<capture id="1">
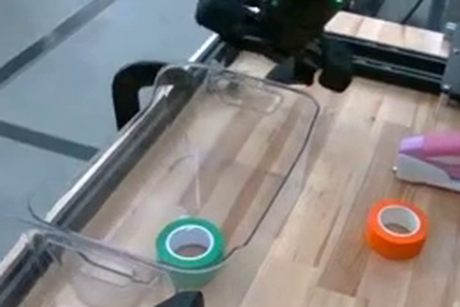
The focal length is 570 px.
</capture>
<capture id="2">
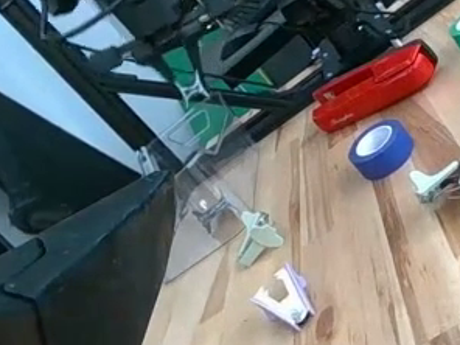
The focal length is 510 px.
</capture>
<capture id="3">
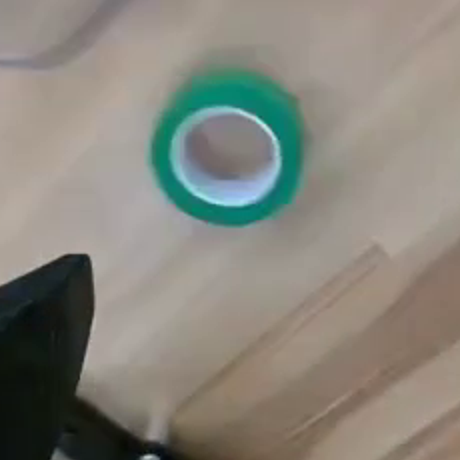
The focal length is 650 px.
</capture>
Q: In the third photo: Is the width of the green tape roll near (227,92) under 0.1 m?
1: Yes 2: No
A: 1
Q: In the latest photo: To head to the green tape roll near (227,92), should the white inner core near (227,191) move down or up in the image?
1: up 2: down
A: 1
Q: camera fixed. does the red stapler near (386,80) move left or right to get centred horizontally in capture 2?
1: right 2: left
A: 2
